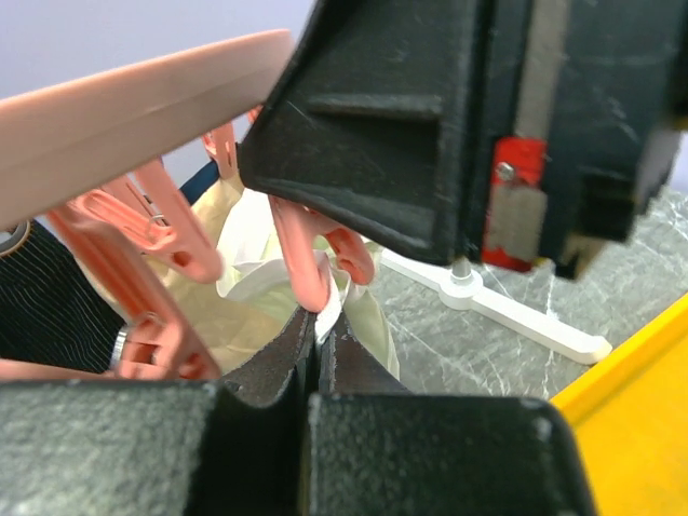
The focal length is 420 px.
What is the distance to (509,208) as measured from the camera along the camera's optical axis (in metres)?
0.062

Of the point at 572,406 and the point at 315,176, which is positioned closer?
the point at 315,176

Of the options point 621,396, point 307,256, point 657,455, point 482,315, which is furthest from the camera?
point 482,315

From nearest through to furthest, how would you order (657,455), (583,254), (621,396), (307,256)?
1. (583,254)
2. (307,256)
3. (657,455)
4. (621,396)

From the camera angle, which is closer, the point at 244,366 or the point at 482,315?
the point at 244,366

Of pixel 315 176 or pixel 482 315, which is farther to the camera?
pixel 482 315

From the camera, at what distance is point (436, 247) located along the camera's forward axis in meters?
0.073

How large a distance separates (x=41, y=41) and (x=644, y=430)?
27.44 inches

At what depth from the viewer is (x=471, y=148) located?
0.065 meters

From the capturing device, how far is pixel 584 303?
0.541m

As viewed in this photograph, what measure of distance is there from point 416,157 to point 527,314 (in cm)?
48.9

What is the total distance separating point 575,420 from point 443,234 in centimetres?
43.9

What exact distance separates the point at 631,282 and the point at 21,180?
655mm

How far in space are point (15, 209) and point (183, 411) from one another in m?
0.059

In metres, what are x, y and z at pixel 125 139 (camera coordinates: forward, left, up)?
(0.078, 0.040, 0.022)

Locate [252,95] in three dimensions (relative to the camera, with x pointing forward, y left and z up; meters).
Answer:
(0.102, 0.022, 0.039)

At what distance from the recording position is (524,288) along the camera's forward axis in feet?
1.891

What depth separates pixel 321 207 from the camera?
0.337ft

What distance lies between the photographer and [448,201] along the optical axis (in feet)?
0.223

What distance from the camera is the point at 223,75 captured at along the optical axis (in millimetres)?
92

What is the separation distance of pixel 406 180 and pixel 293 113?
3.9 cm

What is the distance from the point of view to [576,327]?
515 millimetres

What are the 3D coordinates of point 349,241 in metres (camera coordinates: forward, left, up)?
(0.140, -0.002, 0.006)
